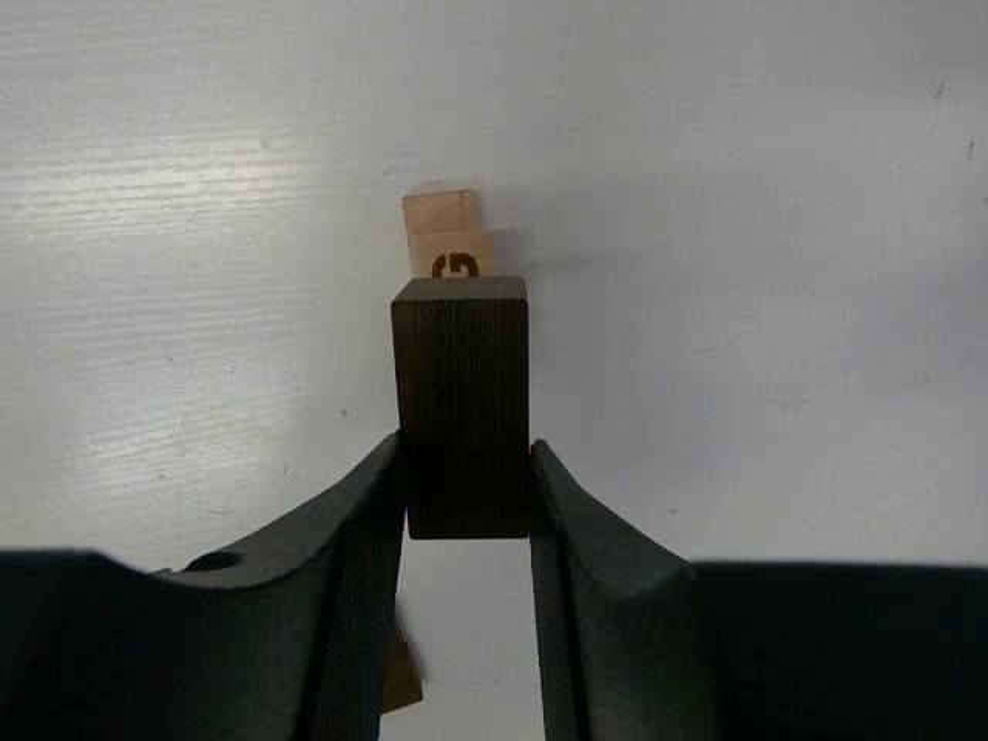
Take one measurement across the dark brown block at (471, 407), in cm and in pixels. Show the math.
Actual size ≈ 2.8 cm
Endpoints: (399, 407), (527, 407)
Size in pixels = 527 − 399 = 128 px
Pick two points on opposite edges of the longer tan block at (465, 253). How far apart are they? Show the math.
Actual size ≈ 3.1 cm
Endpoints: (413, 257), (494, 252)
Size in pixels = √((494 − 413)² + (257 − 252)²) = 81 px
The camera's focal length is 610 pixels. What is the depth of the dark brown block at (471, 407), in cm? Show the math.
Distance = focal length × actual size ÷ size in pixels = 610 × 2.8 ÷ 128 = 13.3 cm
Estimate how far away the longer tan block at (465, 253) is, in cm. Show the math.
Distance = focal length × actual size ÷ size in pixels = 610 × 3.1 ÷ 81 = 23.3 cm
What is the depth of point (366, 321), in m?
0.28
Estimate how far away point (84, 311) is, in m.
0.25
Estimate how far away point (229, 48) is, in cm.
23.8
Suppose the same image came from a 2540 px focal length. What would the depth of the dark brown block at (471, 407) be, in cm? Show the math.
Distance = focal length × actual size ÷ size in pixels = 2540 × 2.8 ÷ 128 = 55.6 cm
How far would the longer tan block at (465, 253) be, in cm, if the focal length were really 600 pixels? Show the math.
Distance = focal length × actual size ÷ size in pixels = 600 × 3.1 ÷ 81 = 23.0 cm
